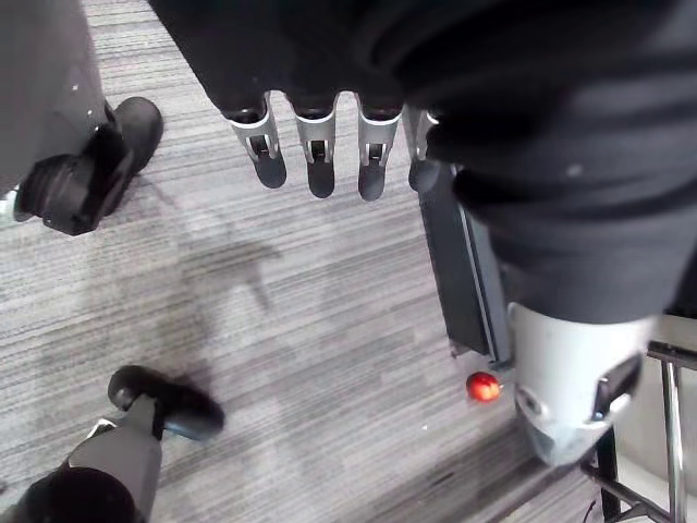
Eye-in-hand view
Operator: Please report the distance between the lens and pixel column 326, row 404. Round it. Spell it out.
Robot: Sixty-five centimetres.
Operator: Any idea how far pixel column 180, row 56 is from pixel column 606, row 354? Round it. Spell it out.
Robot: Sixty-six centimetres.
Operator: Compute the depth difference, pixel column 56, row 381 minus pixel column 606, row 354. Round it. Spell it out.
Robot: Forty-three centimetres.
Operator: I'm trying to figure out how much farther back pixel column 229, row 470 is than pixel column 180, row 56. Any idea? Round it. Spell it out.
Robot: Eight centimetres.
